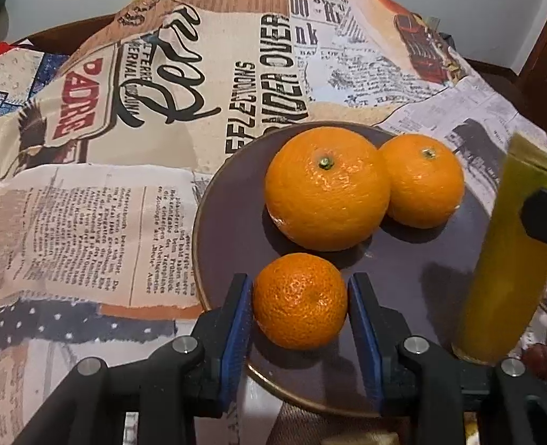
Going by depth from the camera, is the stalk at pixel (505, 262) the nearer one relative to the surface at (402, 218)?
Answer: yes
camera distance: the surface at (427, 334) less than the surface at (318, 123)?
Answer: yes
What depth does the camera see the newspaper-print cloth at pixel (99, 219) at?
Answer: 177 mm
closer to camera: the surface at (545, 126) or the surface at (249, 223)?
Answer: the surface at (249, 223)
